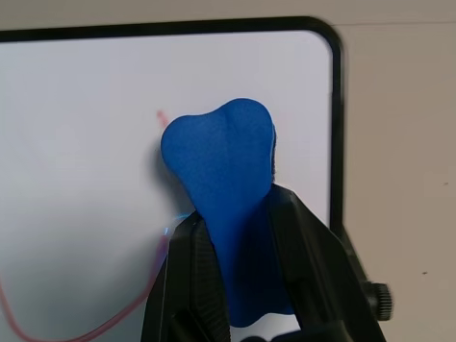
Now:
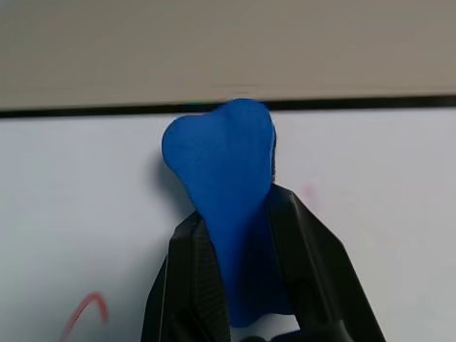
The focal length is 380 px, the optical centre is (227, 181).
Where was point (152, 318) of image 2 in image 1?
on the gripper
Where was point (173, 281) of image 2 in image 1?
on the gripper
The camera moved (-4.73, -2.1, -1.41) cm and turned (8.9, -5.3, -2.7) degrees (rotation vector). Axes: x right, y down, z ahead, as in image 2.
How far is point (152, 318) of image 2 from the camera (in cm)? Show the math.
Match in image 1: it moves with the camera, so can't triangulate
Depth by eye ≈ 9.1 cm
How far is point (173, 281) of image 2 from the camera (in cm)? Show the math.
Match in image 1: it moves with the camera, so can't triangulate
Depth by eye ≈ 9.6 cm
